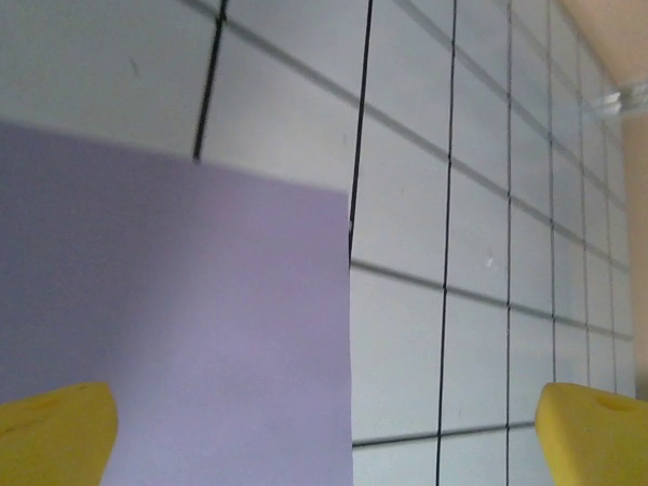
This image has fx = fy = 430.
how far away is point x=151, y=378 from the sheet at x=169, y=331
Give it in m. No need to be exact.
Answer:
0.02 m
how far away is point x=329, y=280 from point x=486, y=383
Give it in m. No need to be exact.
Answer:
0.18 m
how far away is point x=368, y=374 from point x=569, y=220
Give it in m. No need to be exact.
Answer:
0.37 m
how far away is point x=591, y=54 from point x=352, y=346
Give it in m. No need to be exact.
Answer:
0.63 m
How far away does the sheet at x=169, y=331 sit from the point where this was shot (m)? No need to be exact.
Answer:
0.17 m
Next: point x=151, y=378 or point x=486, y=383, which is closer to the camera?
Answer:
point x=151, y=378
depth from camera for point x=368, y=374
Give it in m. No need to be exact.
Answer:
0.25 m
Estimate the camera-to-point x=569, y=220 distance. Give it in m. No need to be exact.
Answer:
0.50 m
